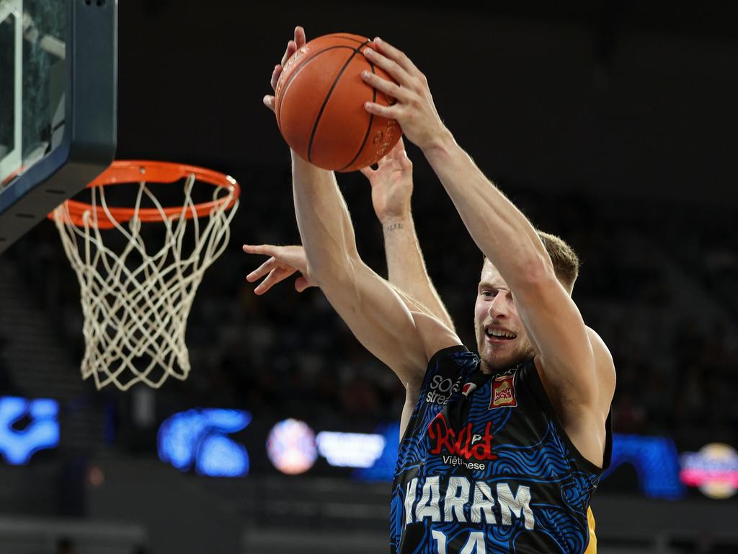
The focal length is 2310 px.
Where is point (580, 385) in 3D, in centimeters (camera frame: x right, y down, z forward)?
(58, 30, 635)

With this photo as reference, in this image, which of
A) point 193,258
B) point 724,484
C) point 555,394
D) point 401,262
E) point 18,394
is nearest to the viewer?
point 555,394

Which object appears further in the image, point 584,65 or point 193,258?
point 584,65

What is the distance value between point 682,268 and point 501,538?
31.5 metres

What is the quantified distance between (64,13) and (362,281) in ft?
4.51

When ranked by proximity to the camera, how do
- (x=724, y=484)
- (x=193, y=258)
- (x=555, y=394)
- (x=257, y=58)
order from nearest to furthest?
(x=555, y=394) → (x=193, y=258) → (x=724, y=484) → (x=257, y=58)

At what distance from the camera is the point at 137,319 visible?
1030cm

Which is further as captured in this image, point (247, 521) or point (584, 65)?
point (584, 65)

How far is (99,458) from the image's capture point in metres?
21.8

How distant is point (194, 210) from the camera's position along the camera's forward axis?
10.7 metres

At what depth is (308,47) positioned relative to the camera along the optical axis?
6441mm

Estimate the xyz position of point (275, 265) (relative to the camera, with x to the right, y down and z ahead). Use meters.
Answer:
(-0.31, -0.04, 7.76)

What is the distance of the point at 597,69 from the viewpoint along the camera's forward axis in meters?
38.7

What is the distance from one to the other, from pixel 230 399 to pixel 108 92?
59.8 feet

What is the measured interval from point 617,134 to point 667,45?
5.76 feet

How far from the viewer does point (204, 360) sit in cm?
2641

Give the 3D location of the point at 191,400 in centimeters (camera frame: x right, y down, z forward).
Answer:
(-174, 121, 2262)

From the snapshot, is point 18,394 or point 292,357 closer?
point 18,394

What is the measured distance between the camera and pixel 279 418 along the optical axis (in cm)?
2347

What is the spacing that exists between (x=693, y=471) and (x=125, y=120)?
1306 centimetres

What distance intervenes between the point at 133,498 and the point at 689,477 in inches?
274

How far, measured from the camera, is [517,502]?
630 cm

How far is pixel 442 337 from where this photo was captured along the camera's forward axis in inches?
289
